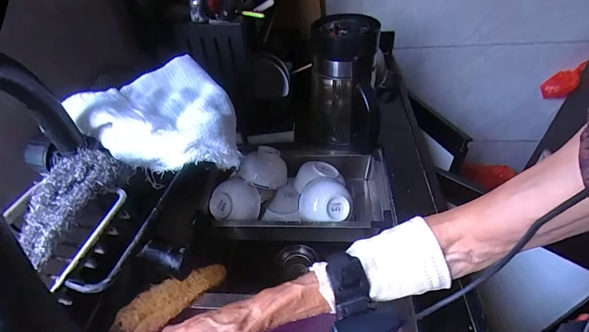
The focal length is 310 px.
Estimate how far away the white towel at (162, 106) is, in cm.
36.7
